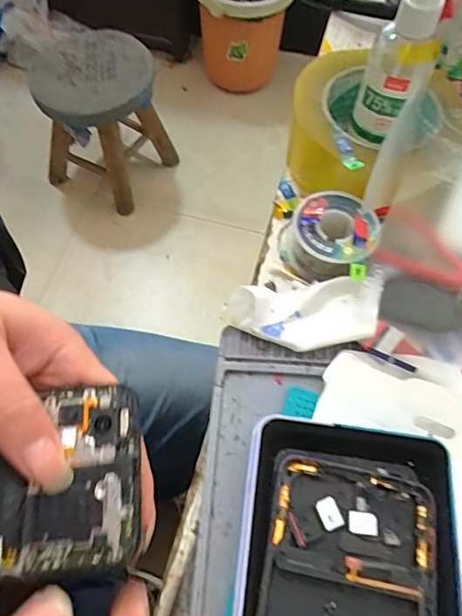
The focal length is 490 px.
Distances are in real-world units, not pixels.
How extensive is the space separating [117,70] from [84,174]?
11.28 inches

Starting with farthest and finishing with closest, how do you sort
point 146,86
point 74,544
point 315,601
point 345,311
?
point 146,86 → point 345,311 → point 315,601 → point 74,544

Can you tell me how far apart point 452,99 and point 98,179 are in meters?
1.04

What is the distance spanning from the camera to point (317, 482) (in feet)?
0.79

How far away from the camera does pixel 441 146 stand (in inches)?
12.95

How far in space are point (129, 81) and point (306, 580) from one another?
1.07 metres

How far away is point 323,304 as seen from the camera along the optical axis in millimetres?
301

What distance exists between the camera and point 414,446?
24.8cm

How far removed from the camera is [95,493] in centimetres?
19.5

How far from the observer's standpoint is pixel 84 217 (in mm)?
1303

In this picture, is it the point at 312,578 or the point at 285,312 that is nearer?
the point at 312,578

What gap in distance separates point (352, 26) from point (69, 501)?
0.49 metres

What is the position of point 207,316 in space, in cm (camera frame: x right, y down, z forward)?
(-5.9, 2.0, 122.3)

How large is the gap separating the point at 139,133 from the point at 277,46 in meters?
0.46

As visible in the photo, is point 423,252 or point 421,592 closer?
point 421,592

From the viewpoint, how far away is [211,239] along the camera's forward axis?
3.928 ft

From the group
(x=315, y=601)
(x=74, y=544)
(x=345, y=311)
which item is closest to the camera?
(x=74, y=544)

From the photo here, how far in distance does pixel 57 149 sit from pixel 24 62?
0.42 meters

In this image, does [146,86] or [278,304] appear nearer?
[278,304]

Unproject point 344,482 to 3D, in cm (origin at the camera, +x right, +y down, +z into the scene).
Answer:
(5.6, 8.5, 24.2)

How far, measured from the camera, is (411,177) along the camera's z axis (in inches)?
12.37

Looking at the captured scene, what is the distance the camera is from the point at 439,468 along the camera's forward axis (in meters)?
0.25

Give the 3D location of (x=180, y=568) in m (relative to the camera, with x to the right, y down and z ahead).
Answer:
(-0.025, 0.127, 0.243)
